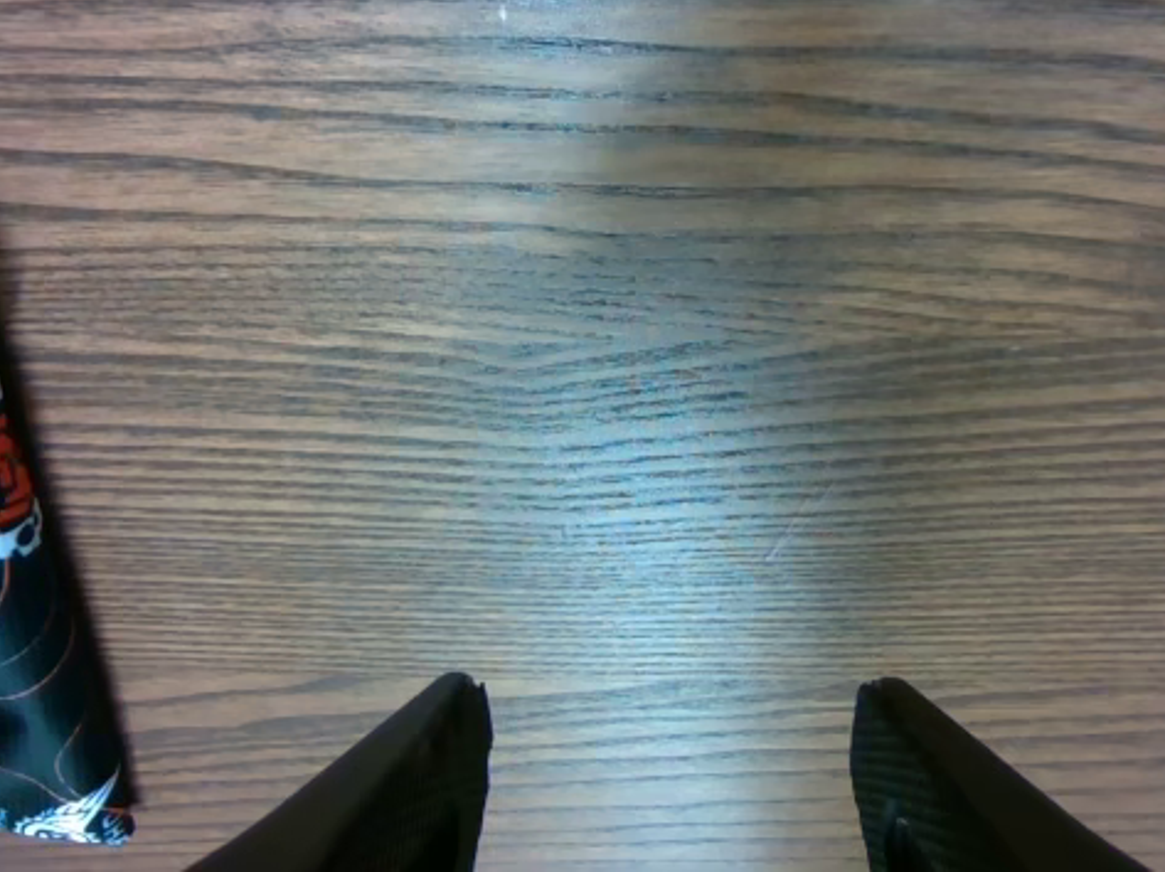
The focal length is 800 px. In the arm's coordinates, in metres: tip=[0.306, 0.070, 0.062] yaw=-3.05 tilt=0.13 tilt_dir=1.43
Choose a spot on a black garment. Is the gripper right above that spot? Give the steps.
Black garment: at (3, 740)
Going straight down, the gripper lands at: (680, 414)
Error right in the image ≈ -0.167 m
Error up in the image ≈ -0.090 m
Image right, in the arm's axes = (cos(yaw), sin(yaw)) = (cos(-3.05), sin(-3.05)) = (-0.996, -0.091)
Image up, in the arm's axes = (-sin(yaw), cos(yaw)) = (0.091, -0.996)
Move = error right * image right + error up * image up = -0.167 * (-0.996, -0.091) + (-0.090) * (0.091, -0.996) = (0.158, 0.105) m
New position = tip + move = (0.306, 0.070) + (0.158, 0.105) = (0.464, 0.175) m
Length of the move = sqrt(0.158^2 + 0.105^2) = 0.190 m
Lined up (within 0.02 m)? 0.190 >= 0.02, so no
